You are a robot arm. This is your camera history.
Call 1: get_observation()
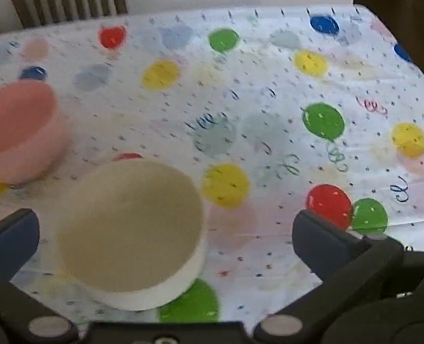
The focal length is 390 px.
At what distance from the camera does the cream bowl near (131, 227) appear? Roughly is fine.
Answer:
30 cm
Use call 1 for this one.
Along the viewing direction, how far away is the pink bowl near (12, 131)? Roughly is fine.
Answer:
39 cm
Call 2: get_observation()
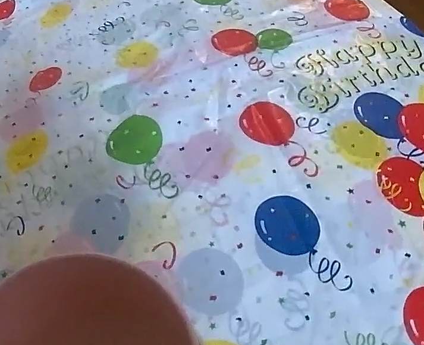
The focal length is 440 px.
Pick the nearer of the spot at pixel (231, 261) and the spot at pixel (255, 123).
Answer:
The spot at pixel (231, 261)
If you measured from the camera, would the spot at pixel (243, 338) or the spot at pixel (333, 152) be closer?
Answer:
The spot at pixel (243, 338)
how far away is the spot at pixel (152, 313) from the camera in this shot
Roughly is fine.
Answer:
15 cm
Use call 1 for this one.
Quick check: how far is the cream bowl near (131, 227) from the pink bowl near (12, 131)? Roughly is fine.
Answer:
20 cm
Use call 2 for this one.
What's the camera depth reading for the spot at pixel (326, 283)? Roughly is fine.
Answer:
25 cm
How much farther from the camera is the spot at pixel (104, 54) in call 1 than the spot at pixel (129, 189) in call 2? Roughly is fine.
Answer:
18 cm
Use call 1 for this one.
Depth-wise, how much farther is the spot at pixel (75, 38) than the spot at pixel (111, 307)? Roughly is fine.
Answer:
26 cm
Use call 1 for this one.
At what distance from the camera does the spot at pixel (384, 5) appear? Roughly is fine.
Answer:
195 cm
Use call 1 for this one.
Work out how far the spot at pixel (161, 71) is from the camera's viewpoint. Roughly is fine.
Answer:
46 cm
